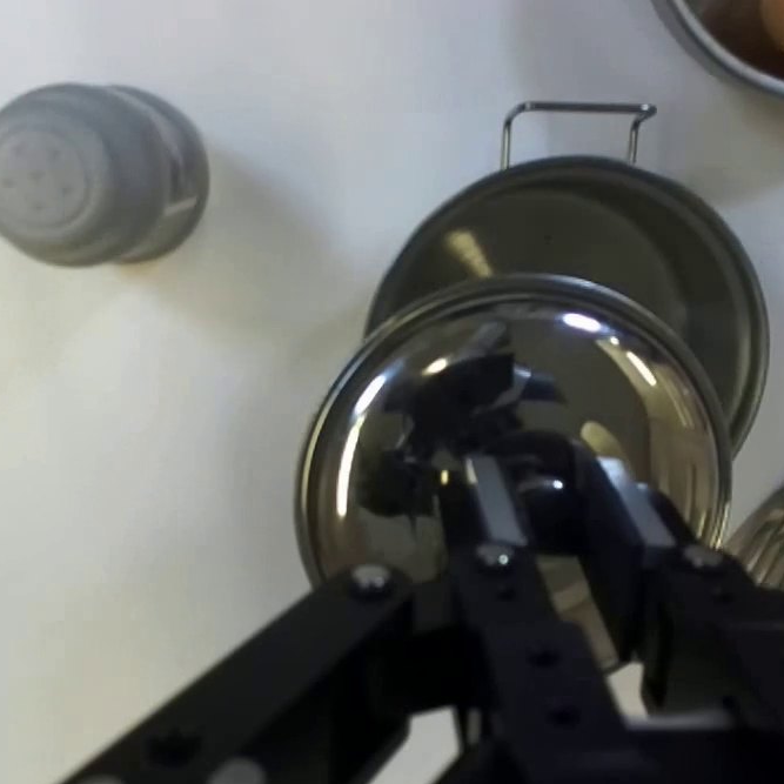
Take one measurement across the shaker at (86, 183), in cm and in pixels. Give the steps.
True span: about 3.6 cm
Edge pixels: (86, 85), (86, 266)
Span in pixels = 266 - 85 = 181 px
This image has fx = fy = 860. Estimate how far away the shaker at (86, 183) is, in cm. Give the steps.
Depth = focal length * true span / span in pixels = 860 * 3.6 / 181 = 17.1 cm
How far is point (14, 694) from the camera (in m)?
0.269
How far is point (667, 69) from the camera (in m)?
0.227
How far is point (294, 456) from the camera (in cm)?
25.2
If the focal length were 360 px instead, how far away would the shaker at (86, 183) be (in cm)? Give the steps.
Depth = focal length * true span / span in pixels = 360 * 3.6 / 181 = 7.2 cm
